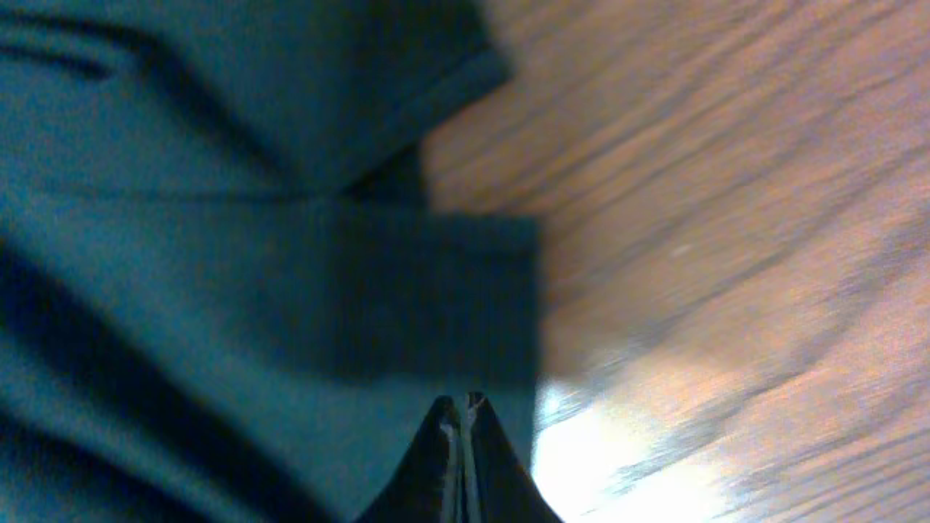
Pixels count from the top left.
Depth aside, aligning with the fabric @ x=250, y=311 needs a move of five centimetres to the left and one centimetre up.
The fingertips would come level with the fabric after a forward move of three centimetres.
